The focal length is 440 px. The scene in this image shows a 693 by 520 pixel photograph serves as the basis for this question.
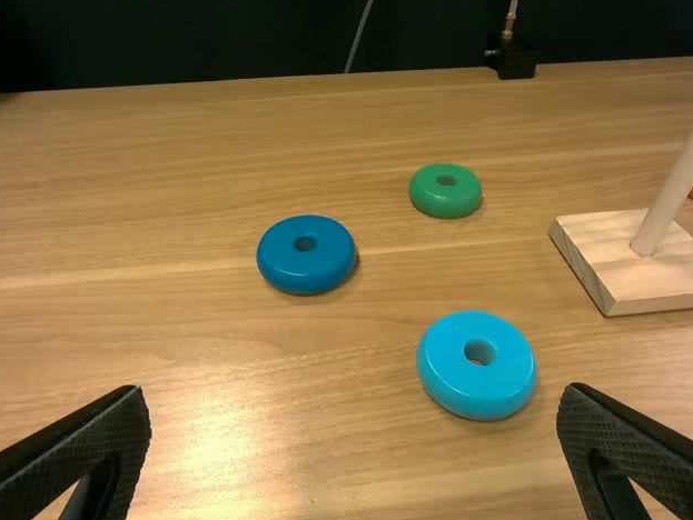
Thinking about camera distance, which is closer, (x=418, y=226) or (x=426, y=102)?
(x=418, y=226)

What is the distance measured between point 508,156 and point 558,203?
8.0 centimetres

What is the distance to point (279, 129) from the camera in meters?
0.460

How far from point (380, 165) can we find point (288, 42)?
0.839ft

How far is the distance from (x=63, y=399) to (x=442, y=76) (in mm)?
532

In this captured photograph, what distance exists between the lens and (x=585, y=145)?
425 mm

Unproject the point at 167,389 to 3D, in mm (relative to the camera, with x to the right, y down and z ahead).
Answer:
(-97, 70, 236)

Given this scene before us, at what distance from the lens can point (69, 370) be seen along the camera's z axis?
24.5cm

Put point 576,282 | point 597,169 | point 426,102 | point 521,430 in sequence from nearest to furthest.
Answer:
point 521,430
point 576,282
point 597,169
point 426,102

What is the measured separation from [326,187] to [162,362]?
0.198 meters

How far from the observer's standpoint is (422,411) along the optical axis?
0.224 meters

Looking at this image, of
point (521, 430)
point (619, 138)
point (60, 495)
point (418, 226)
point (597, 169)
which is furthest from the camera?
point (619, 138)

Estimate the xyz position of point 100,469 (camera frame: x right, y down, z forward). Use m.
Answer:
(-0.039, 0.033, 0.068)

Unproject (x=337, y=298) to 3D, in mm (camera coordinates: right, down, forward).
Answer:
(-6, 25, 283)

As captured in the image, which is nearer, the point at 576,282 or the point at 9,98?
the point at 576,282

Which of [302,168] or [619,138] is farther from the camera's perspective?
[619,138]

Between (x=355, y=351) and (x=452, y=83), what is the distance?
16.50 inches

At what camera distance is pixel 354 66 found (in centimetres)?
57.2

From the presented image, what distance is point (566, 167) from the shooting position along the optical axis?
39.6 cm

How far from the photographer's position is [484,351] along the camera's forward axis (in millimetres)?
233

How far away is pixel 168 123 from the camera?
472mm

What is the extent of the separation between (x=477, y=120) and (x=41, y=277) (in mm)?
424

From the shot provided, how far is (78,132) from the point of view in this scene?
0.462m
